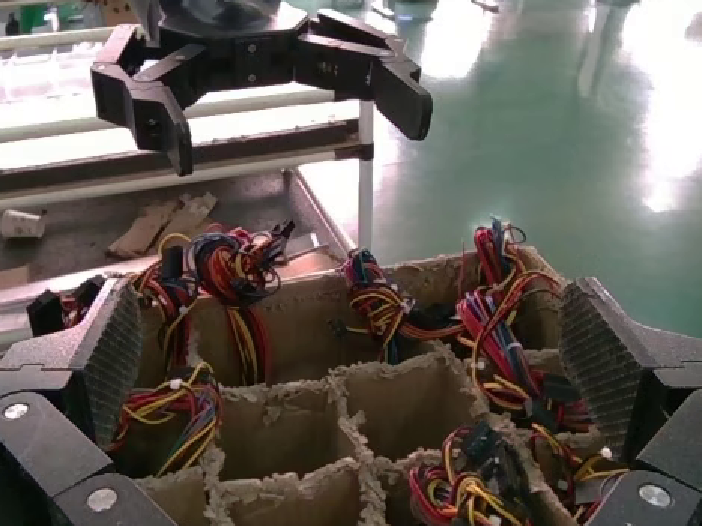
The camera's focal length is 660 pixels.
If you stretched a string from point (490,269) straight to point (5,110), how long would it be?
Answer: 105.0 centimeters
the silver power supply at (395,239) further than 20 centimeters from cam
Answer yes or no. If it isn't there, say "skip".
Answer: skip
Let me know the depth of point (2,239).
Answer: 153.5 centimeters
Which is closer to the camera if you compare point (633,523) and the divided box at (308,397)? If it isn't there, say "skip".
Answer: point (633,523)
